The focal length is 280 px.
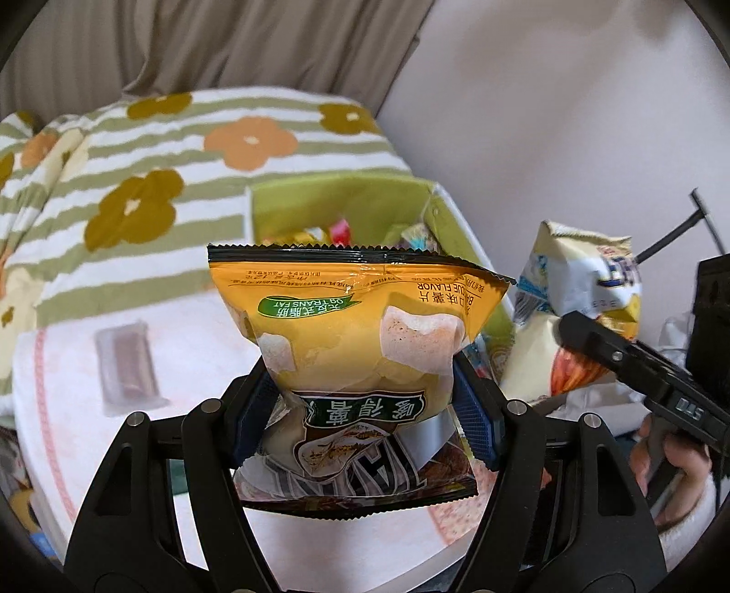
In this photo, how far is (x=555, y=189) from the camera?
618mm

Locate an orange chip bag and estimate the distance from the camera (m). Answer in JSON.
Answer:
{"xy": [360, 329], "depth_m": 0.081}

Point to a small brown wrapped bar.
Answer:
[127, 361]

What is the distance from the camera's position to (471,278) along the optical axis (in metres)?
0.092

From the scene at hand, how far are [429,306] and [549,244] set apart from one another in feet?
0.261

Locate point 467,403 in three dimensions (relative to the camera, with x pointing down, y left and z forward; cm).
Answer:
(4.2, -3.5, 8.5)

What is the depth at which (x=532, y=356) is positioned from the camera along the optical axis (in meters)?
0.130

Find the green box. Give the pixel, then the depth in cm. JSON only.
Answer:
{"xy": [342, 200], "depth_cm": 33.1}

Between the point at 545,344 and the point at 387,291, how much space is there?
10.2cm

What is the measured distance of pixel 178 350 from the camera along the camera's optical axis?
0.261 metres

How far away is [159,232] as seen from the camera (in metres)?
0.492

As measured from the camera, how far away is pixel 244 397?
0.251 ft

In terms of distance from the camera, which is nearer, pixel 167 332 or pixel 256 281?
pixel 256 281

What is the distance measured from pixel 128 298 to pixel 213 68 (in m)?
1.033

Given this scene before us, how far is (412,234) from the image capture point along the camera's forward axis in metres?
0.354

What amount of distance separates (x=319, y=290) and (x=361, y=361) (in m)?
0.025

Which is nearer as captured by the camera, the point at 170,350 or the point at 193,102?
the point at 170,350

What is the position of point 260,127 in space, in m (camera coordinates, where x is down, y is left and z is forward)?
(-0.484, 0.332, 0.752)

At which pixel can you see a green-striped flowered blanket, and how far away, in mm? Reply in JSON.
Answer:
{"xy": [151, 150], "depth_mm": 576}

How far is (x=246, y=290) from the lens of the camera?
83mm

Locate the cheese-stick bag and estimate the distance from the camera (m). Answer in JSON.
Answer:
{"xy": [580, 292], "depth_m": 0.110}

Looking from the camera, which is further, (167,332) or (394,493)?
(167,332)
